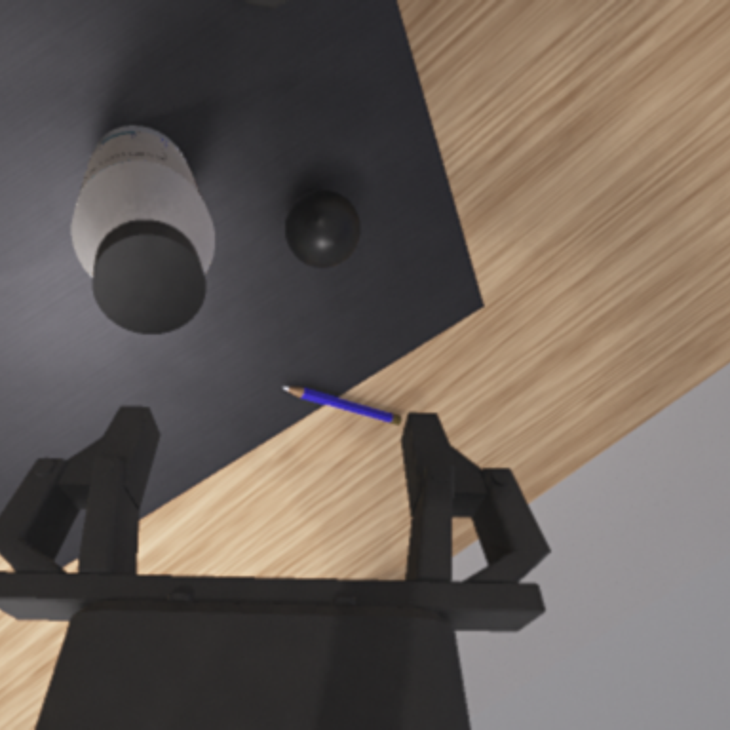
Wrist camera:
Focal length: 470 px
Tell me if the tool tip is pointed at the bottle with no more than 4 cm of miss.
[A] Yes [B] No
[B] No
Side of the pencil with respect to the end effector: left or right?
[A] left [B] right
[B] right
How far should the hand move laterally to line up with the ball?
right 1.2 cm
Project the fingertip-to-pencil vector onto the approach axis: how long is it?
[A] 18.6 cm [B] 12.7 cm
[B] 12.7 cm
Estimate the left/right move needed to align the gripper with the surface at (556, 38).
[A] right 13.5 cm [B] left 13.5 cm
[A] right 13.5 cm
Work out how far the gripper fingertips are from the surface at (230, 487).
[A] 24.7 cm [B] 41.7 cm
[A] 24.7 cm
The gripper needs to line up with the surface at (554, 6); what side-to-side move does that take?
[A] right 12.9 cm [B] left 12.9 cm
[A] right 12.9 cm
